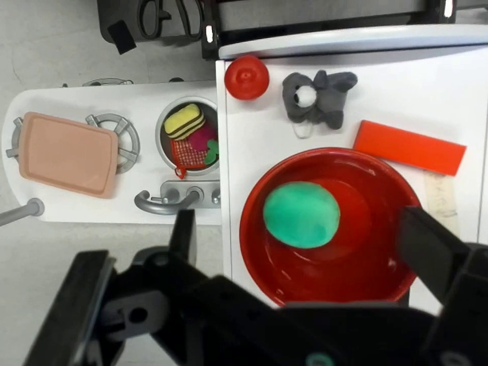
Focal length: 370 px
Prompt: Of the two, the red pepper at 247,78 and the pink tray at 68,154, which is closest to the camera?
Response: the red pepper

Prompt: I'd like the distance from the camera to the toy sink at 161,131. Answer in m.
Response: ~0.784 m

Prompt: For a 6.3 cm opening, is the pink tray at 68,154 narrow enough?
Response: no

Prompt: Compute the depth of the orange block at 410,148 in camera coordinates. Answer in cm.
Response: ~34.5 cm

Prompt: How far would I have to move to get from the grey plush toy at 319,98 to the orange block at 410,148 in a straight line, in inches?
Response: ~3.8 in

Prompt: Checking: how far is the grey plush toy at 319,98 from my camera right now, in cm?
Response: ~33.5 cm

